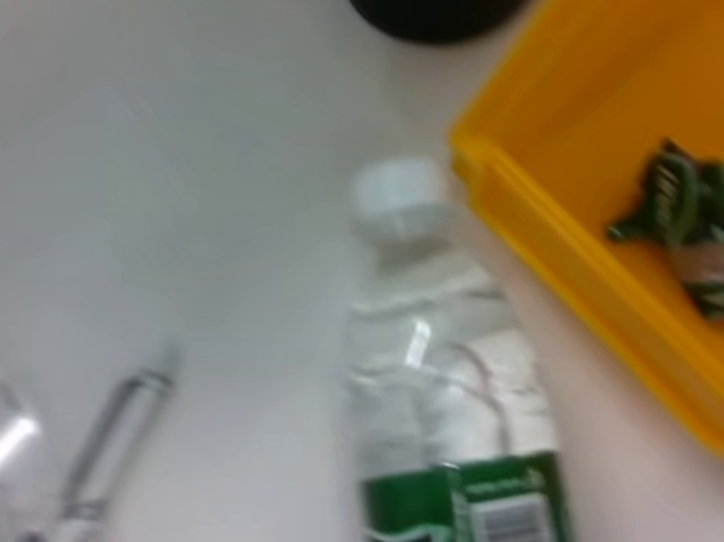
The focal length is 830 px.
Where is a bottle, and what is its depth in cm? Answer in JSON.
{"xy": [453, 428], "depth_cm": 23.9}
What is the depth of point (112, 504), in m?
0.280
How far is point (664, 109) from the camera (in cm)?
31.6
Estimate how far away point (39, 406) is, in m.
0.292
